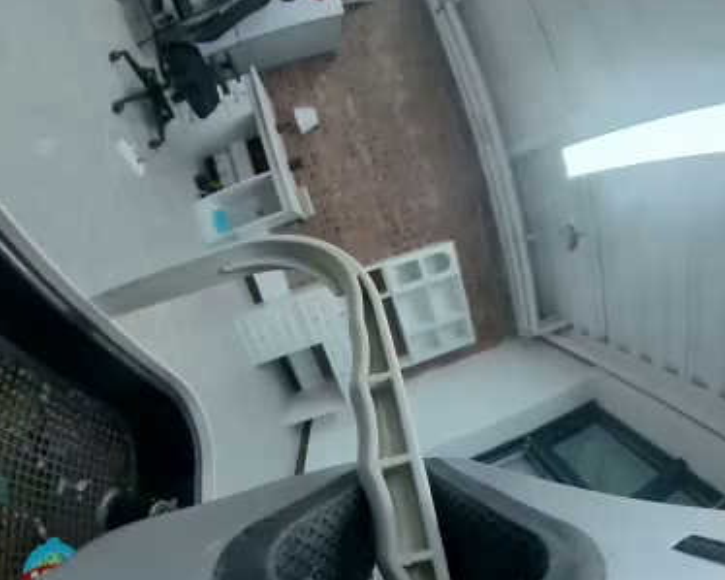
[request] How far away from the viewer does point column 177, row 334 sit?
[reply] 4.6 feet
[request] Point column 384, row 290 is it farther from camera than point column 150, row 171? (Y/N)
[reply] Y
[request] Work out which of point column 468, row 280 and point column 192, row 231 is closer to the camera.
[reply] point column 192, row 231
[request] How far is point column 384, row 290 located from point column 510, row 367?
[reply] 4.4 feet
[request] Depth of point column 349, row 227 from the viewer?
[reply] 8.6 feet
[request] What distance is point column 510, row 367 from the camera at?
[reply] 7.7 feet
